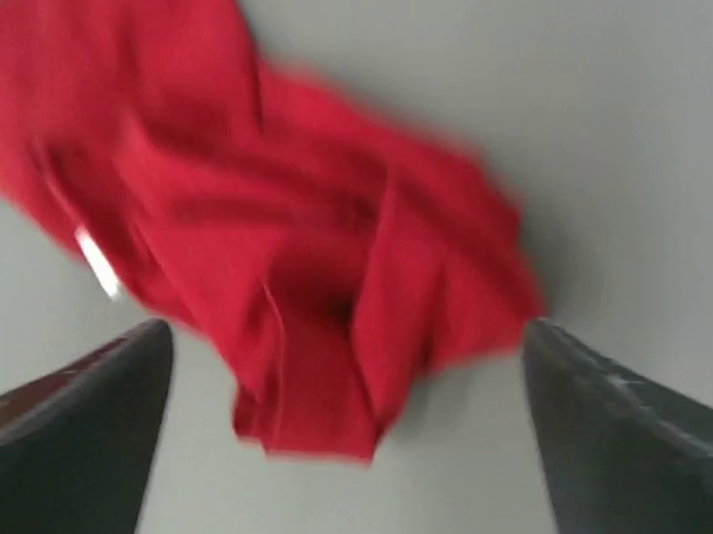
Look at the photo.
Q: Give me the range from the camera to the spot at pixel (364, 79). [cm]
A: approximately 30.4 cm
Q: Please tell me the depth of the spot at pixel (648, 46) as seen from the camera. [cm]
A: approximately 24.5 cm
Q: Is the separation between the spot at pixel (488, 14) and the camera under 12 cm? (yes/no)
A: no
Q: does the spot at pixel (636, 450) exceed 14 cm in distance from the camera
(yes/no)
A: no
Q: How distant is the spot at pixel (648, 46) from the spot at pixel (488, 14) (cm)?
A: approximately 6.7 cm
